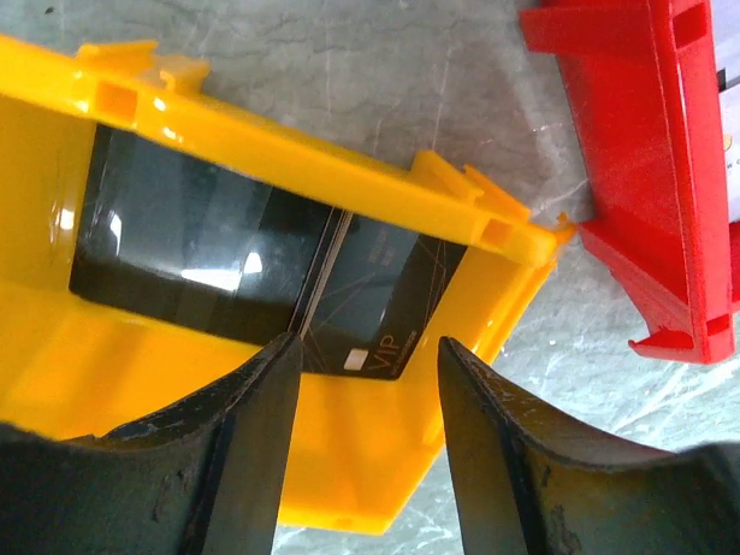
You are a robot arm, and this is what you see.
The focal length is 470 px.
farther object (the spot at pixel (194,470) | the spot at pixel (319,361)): spot at pixel (319,361)
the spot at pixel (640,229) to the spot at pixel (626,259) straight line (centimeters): 1.6
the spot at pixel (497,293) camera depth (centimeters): 16.5
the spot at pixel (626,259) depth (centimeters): 17.8
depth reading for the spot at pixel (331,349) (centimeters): 20.9
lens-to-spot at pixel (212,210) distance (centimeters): 17.8
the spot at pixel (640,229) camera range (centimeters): 16.5
